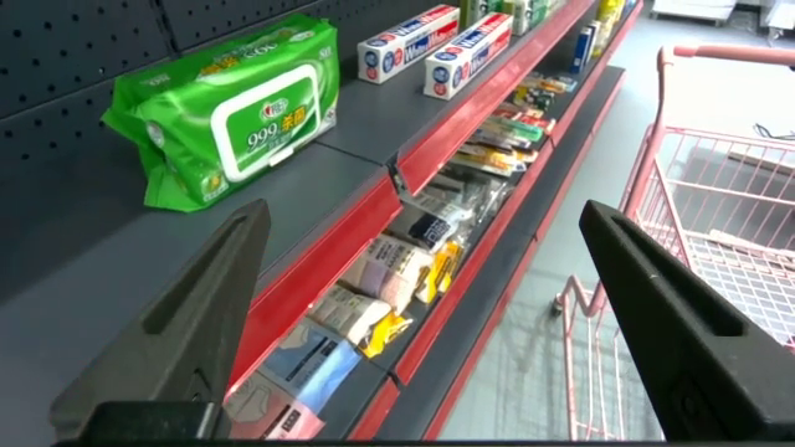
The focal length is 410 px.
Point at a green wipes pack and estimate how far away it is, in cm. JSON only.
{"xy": [225, 109], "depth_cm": 30.9}
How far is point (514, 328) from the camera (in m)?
1.30
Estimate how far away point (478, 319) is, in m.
1.17
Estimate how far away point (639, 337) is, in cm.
10.3
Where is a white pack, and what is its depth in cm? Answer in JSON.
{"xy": [456, 62], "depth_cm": 45.5}
